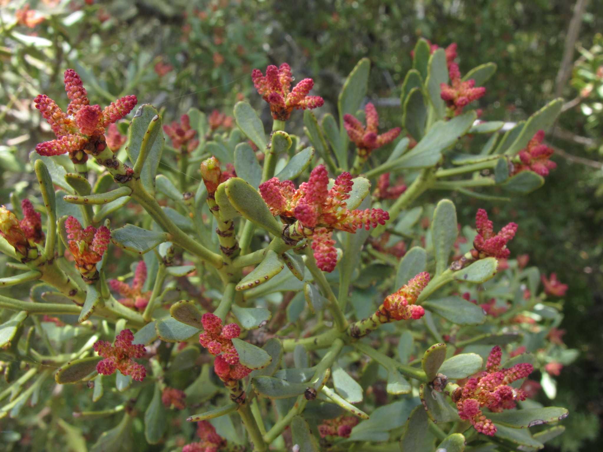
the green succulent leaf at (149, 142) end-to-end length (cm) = 1.8
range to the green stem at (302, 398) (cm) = 14.9
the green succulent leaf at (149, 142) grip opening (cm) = 0.8
